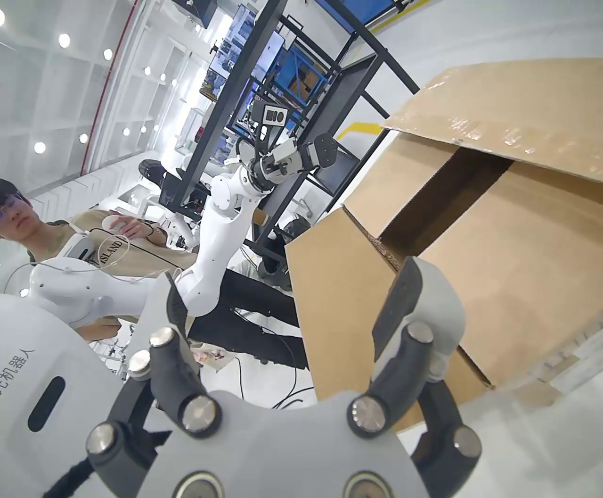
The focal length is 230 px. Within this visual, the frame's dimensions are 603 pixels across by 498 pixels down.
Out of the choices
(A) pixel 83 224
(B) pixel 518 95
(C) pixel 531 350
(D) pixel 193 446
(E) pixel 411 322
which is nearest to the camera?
(D) pixel 193 446

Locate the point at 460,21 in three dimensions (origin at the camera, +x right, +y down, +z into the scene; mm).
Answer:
(1254, -1751, 1480)

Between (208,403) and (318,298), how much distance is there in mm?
211

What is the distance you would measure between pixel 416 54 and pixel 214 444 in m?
2.69

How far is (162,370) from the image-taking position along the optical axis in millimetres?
67

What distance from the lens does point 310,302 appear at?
26.4 centimetres

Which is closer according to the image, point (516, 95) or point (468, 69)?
point (516, 95)

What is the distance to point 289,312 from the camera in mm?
1060

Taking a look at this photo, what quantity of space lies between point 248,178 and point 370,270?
1.026ft

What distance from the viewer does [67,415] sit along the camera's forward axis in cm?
26.6

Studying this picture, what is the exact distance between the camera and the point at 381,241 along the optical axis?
10.90 inches

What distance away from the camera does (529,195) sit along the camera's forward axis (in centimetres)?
14.7

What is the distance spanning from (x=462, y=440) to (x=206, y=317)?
86.1 centimetres

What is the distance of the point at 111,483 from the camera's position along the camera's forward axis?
53 millimetres

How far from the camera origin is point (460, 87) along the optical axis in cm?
23.7

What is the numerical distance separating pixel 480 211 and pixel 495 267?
0.05 meters

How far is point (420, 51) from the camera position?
5.782 ft

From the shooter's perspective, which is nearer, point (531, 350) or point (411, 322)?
point (411, 322)

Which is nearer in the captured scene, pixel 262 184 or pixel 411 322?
pixel 411 322

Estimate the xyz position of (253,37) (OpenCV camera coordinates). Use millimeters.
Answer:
(-118, -617, 604)

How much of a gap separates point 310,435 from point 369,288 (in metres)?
0.19

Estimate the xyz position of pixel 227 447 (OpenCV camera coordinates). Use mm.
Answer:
(-15, 44, 51)

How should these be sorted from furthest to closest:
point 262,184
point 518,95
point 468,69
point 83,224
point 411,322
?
1. point 83,224
2. point 262,184
3. point 468,69
4. point 518,95
5. point 411,322
